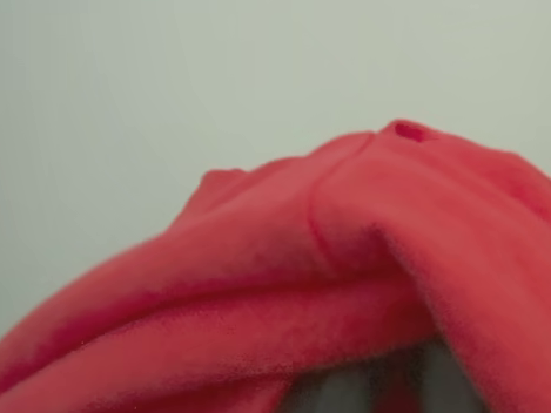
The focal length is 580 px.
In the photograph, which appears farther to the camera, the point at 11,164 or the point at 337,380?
the point at 11,164

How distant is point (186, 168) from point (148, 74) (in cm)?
10.1

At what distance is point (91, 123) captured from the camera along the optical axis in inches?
24.89

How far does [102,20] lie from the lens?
1.937 ft

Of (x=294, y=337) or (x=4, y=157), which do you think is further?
(x=4, y=157)

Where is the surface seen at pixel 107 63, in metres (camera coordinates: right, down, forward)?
(-0.164, -0.141, 0.606)

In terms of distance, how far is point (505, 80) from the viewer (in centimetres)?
53.7

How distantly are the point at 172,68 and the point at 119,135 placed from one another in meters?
0.093

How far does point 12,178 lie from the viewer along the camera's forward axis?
26.44 inches

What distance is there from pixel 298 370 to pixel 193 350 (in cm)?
1.4

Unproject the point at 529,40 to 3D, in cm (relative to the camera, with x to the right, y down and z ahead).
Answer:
(23.7, -15.7, 51.9)

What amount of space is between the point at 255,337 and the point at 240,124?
538 mm

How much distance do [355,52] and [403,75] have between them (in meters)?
0.052

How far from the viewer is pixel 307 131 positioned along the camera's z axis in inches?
23.31

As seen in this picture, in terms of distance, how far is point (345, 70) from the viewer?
0.564 meters

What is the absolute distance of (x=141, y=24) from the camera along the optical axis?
1.920 ft

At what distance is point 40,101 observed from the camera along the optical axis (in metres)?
0.633

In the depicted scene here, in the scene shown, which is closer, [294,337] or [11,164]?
[294,337]

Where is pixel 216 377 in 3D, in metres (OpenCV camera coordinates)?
(-0.007, 0.021, 0.075)

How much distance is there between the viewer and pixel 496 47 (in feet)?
1.730

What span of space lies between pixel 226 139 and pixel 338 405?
21.72 inches
